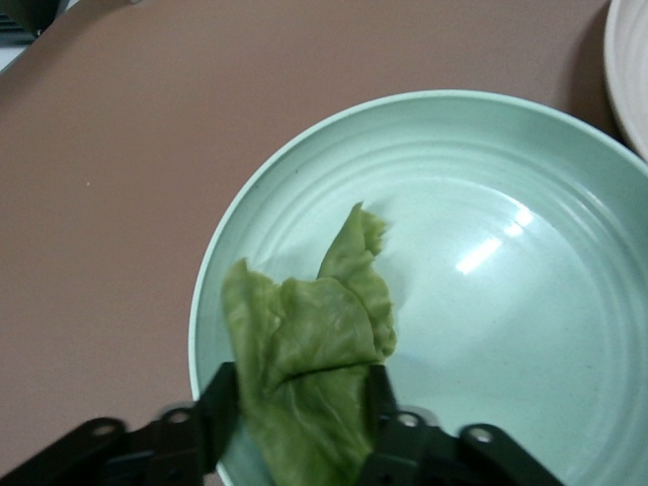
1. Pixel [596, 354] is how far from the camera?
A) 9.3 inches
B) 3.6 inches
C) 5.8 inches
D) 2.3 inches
C)
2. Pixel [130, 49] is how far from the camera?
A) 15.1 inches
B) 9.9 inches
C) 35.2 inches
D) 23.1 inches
B)
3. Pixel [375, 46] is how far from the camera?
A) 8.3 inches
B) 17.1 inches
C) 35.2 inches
A)
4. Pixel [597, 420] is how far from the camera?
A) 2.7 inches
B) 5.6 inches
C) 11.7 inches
B)
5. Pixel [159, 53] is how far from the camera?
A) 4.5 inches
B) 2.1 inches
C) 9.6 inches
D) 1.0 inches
C)
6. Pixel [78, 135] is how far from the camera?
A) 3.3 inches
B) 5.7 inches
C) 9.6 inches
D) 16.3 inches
C)
